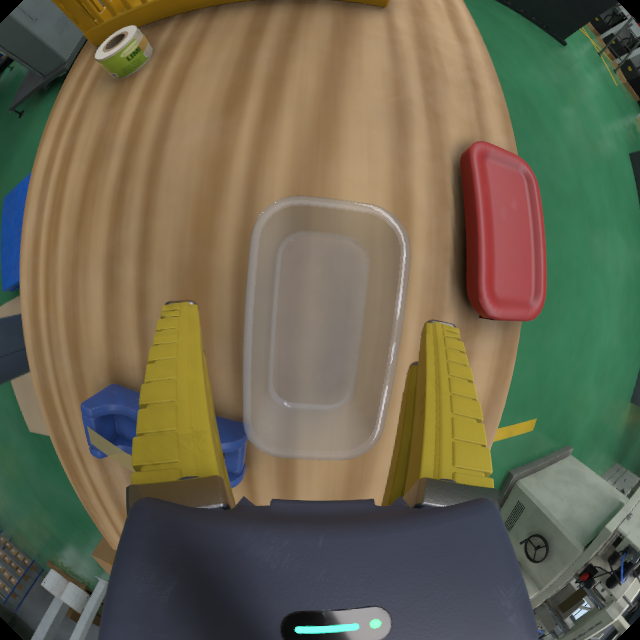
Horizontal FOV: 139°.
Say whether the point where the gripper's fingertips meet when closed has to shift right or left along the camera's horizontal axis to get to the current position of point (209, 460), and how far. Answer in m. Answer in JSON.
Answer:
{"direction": "left", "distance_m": 0.023}

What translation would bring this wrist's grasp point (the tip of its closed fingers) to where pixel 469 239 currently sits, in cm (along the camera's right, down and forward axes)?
(13.1, -8.1, 4.4)

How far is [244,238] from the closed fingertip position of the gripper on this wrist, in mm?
102

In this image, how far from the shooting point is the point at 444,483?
5.2 centimetres

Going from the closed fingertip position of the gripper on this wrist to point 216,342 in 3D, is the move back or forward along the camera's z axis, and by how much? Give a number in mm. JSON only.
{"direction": "forward", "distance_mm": 55}

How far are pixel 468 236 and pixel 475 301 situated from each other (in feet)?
0.183

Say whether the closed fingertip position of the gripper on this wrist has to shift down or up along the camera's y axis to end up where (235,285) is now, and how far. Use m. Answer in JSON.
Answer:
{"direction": "up", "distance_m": 0.040}

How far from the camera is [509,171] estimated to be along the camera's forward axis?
17.9 cm

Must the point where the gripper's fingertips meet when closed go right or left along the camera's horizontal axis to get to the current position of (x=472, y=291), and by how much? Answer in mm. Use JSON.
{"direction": "right", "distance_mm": 131}

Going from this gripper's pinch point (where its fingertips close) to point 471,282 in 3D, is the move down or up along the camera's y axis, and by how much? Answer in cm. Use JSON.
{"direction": "up", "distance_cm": 4.4}

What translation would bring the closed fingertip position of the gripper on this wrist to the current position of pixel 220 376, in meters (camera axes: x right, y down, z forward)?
(-0.078, 0.035, 0.060)

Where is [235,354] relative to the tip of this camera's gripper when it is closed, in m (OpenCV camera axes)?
(-0.063, 0.015, 0.058)

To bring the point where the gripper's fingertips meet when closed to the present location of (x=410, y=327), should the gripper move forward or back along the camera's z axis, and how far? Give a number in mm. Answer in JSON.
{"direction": "forward", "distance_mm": 64}

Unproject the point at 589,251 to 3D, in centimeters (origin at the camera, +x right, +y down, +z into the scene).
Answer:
(168.4, -42.8, 97.9)

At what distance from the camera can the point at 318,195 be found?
18.9 cm

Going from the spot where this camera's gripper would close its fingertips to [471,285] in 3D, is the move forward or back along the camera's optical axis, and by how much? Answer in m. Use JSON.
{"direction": "forward", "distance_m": 0.046}

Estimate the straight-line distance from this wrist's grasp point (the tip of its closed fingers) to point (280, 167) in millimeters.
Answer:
141

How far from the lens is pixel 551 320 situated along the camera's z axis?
101.8cm
